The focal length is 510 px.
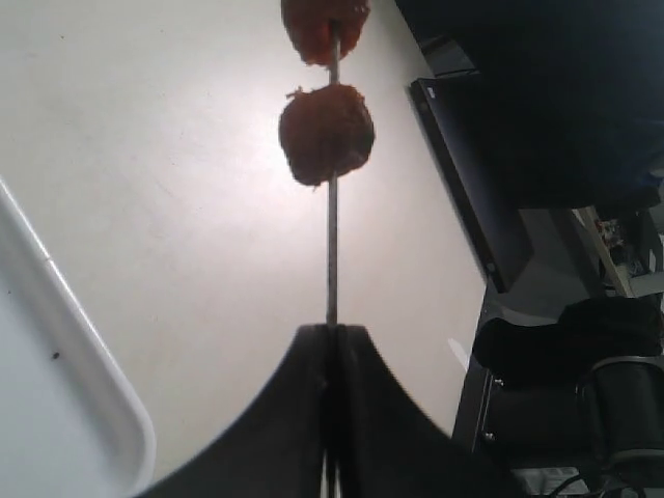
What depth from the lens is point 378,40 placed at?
685mm

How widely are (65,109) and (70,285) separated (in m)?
0.100

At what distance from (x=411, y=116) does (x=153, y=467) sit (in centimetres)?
54.9

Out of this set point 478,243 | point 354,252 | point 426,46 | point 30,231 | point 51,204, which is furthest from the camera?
point 426,46

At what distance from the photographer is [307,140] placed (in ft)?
0.383

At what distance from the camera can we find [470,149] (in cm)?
76.9

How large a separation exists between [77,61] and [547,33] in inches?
23.06

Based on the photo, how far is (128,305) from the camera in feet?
0.896

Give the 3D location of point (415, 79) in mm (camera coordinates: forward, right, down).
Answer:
(752, 126, -214)

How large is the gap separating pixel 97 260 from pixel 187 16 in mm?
217

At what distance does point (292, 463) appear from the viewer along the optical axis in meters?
0.065

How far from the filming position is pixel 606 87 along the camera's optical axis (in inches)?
26.35

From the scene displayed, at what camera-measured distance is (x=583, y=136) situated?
732 millimetres

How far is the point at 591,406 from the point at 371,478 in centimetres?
46.9

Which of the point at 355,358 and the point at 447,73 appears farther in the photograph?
the point at 447,73

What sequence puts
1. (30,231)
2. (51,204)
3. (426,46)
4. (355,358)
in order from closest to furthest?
(355,358)
(30,231)
(51,204)
(426,46)

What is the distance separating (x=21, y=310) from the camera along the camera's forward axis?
230mm

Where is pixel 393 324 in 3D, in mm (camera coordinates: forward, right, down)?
(478, 60, 93)

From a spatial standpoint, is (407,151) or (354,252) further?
(407,151)

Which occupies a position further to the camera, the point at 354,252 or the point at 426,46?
the point at 426,46

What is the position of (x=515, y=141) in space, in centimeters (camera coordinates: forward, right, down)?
(80.8, 29.1, -13.2)

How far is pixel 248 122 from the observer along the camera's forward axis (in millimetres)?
406

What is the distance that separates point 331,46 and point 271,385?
0.264 feet
